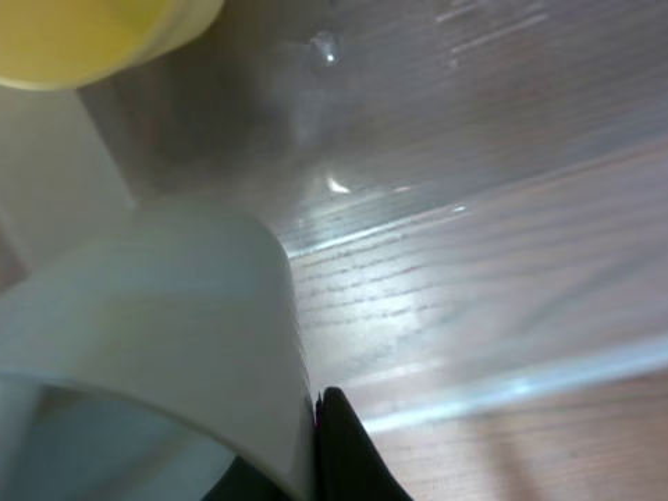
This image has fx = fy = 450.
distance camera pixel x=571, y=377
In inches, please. Pixel x=571, y=377 sits 9.4 inches from the camera.
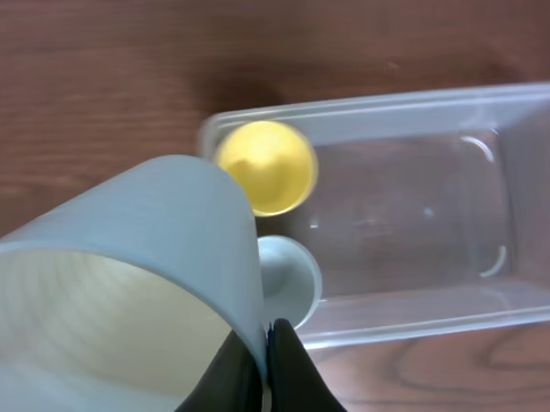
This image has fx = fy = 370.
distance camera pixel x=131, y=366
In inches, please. Pixel x=131, y=366 sits 4.8 inches from the camera.
